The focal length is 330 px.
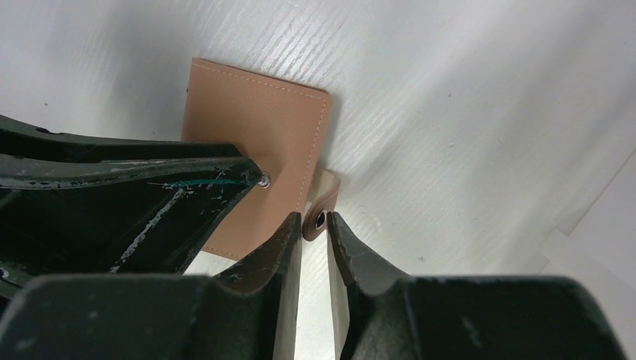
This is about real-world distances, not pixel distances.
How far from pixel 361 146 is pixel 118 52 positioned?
0.481ft

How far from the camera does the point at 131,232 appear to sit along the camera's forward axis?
0.398ft

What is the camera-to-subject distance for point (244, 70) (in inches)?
6.35

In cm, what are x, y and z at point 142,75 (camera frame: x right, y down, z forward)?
(-9.9, -6.0, 18.3)

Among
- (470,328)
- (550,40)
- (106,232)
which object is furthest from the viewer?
(550,40)

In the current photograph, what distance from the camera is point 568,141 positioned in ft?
0.511

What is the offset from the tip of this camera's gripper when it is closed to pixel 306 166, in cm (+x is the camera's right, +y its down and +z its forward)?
(-0.4, -2.5, 1.8)

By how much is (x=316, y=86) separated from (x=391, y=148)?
5.0cm

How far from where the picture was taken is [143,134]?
194 millimetres

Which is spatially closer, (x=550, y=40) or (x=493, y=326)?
(x=493, y=326)

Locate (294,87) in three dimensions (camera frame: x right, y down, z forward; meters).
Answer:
(-0.011, -0.046, 0.160)

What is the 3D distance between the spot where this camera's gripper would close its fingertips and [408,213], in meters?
0.061

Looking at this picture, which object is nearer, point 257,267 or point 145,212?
point 257,267

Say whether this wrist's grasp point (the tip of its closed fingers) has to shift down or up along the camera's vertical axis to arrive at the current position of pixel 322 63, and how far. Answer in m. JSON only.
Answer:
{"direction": "up", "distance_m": 0.077}

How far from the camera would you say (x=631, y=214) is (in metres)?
0.159

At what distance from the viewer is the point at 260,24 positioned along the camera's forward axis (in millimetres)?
165

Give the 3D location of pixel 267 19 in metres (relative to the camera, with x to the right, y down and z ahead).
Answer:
(-0.025, -0.082, 0.163)

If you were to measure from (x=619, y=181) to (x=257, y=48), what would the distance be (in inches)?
7.56

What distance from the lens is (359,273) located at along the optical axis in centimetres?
7.8

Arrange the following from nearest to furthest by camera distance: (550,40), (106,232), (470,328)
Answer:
(470,328) < (106,232) < (550,40)

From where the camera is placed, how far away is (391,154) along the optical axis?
172 mm

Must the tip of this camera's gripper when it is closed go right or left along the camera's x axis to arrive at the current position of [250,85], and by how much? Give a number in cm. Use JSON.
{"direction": "left", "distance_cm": 3.1}

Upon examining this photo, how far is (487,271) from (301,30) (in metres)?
0.165

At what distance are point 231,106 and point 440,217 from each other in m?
0.127

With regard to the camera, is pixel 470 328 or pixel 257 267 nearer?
pixel 470 328

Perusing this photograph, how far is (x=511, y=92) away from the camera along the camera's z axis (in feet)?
0.506

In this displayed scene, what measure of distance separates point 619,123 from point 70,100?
29.5 centimetres
